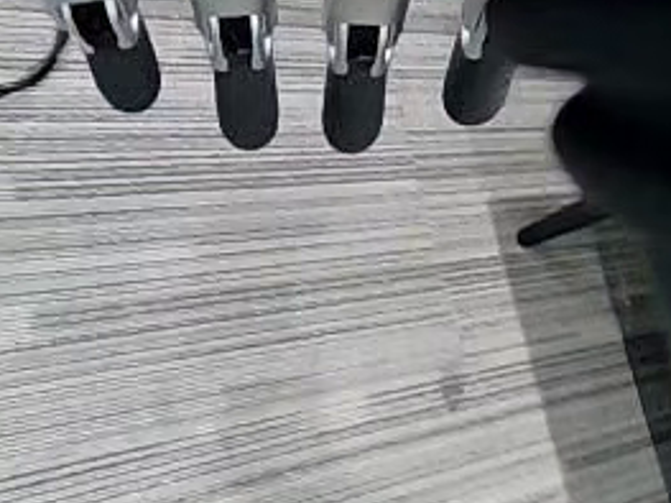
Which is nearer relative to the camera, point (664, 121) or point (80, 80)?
point (664, 121)

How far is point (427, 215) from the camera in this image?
81.9 cm

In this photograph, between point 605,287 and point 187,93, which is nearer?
point 187,93

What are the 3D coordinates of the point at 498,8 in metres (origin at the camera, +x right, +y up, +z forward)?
(0.014, 0.021, 0.068)

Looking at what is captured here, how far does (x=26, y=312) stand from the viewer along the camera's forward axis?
1.993ft

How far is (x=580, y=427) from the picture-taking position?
0.863 metres

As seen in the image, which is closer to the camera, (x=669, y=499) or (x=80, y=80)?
(x=80, y=80)

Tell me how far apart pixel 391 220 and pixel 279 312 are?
16.0cm

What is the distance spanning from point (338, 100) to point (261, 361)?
0.525 m

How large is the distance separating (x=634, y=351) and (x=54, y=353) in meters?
0.651

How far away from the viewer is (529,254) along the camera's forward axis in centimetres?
88.2

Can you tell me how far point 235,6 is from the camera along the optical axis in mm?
156

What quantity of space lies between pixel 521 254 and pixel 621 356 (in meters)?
0.177

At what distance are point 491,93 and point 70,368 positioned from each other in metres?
0.512

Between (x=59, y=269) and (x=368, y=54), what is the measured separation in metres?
0.511

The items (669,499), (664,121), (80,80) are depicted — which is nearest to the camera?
(664,121)

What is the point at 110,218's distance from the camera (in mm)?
654

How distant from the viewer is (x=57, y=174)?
2.101 feet

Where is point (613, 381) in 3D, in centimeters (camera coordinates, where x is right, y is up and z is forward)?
(31.2, -14.7, 90.6)

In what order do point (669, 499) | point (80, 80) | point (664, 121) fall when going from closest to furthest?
point (664, 121) → point (80, 80) → point (669, 499)

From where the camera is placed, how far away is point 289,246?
2.396ft

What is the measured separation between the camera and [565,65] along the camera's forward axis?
6.5 cm

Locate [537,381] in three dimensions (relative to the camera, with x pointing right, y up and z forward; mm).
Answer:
(212, -138, 846)
